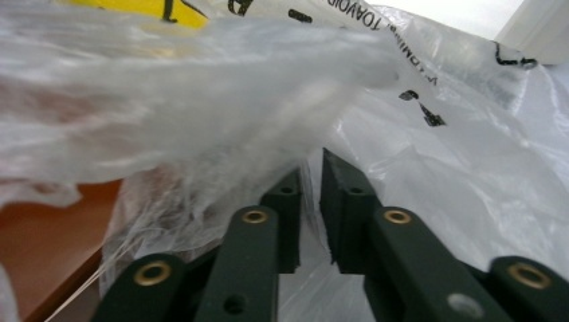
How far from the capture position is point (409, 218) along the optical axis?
2.83 inches

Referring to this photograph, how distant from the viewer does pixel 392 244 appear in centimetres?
6.2

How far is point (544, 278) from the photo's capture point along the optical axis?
5.6 centimetres

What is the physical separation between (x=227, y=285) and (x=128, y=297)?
1.8 centimetres

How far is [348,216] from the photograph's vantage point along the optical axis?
7.8cm

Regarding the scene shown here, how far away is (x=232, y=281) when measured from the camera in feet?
0.17

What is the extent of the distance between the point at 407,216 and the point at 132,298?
63mm

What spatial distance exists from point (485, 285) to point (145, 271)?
0.228ft

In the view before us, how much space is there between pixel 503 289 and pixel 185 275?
0.06 metres

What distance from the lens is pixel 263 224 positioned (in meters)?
0.07

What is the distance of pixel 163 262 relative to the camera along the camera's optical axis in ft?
0.20

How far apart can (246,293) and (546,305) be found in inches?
2.04

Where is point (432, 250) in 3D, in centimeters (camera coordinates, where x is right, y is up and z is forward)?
(3.1, -1.8, 6.1)

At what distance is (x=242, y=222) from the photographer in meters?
0.07

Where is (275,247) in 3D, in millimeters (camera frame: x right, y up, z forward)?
(-2, -19, 63)

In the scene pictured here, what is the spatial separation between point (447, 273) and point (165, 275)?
0.05 metres

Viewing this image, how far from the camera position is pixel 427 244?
0.06 meters

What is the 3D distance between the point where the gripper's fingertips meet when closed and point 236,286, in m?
0.06

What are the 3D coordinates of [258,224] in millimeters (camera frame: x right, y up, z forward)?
(-6, -15, 70)
